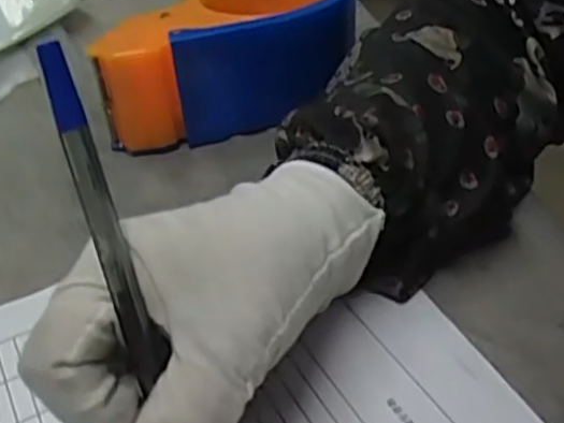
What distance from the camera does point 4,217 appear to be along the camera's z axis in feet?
1.085

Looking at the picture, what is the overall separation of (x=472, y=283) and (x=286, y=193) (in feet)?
0.299

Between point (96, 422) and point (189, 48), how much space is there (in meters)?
0.190

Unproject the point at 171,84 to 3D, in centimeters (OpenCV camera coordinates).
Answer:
(-5.4, -6.2, 34.6)

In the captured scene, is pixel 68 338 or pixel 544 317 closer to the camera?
pixel 68 338

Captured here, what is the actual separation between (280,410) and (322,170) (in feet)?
0.266

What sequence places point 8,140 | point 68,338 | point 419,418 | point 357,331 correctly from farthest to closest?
point 8,140 > point 357,331 > point 419,418 > point 68,338

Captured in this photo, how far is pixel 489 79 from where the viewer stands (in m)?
0.293

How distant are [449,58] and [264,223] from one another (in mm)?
119

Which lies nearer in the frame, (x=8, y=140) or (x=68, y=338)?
(x=68, y=338)

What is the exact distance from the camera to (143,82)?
0.340 metres

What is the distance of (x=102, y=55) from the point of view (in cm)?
33.0

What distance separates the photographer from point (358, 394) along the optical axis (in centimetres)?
25.0

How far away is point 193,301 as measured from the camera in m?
0.204

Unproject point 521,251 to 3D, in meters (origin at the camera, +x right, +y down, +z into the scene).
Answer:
(0.094, 0.015, 0.294)

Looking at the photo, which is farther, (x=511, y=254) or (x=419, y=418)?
(x=511, y=254)

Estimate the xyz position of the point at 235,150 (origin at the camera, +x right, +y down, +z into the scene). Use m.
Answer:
(-0.023, -0.031, 0.359)

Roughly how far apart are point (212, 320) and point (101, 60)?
176mm

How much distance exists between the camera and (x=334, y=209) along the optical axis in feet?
0.783

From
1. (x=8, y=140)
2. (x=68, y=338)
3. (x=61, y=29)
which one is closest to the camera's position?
(x=68, y=338)

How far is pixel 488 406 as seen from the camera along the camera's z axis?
242mm

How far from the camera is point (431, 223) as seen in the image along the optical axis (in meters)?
0.270

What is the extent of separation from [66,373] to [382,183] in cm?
12.4
